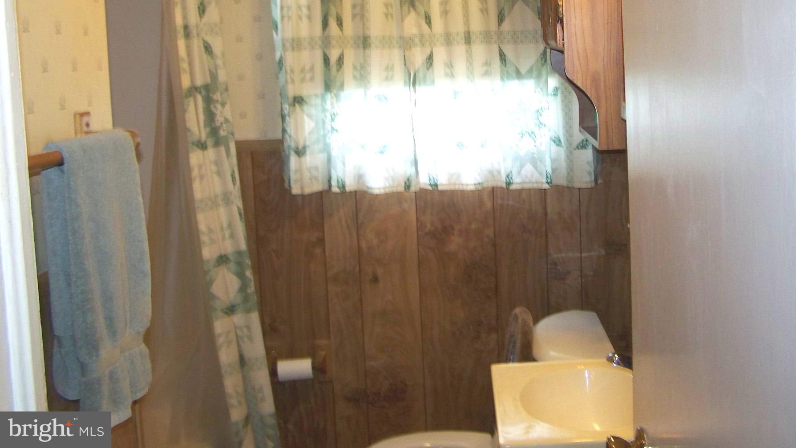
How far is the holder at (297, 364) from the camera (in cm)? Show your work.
Edges: (269, 363), (331, 359)
Real size ≈ 18.6 cm
Size in pixels = √((331 - 269)² + (363 - 359)²) = 62 px
Focal length ≈ 1000 px
Depth = focal length · real size / size in pixels = 1000 · 18.6 / 62 = 300.0 cm
